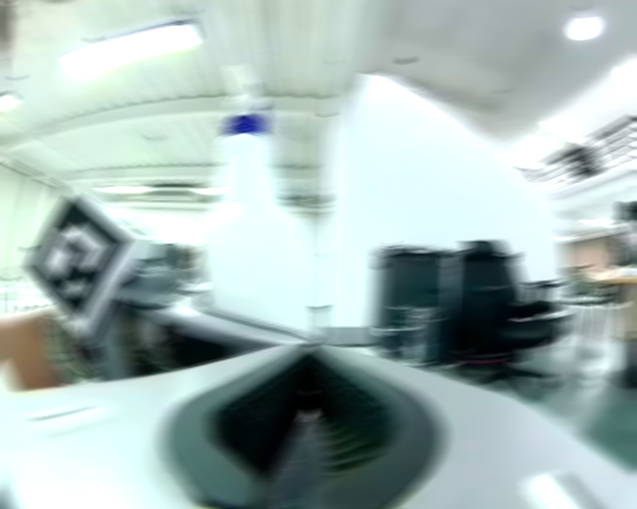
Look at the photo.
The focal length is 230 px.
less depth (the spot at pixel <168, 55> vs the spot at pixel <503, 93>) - the spot at pixel <168, 55>
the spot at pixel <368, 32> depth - 1.02 m
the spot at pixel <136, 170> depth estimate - 3.35 m
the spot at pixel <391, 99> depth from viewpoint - 2.35 m
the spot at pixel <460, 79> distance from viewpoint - 4.12 m
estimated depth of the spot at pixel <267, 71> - 1.61 m
